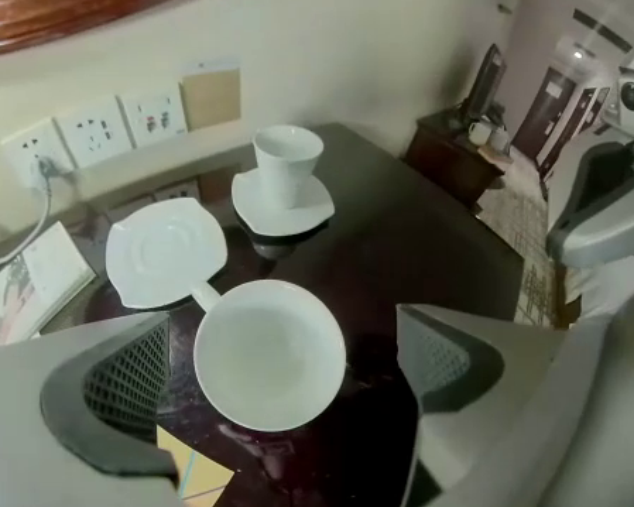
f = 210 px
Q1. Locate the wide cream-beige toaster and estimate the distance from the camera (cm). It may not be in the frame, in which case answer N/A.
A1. N/A

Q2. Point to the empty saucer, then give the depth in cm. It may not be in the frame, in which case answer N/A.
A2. <165, 250>, 21.4 centimetres

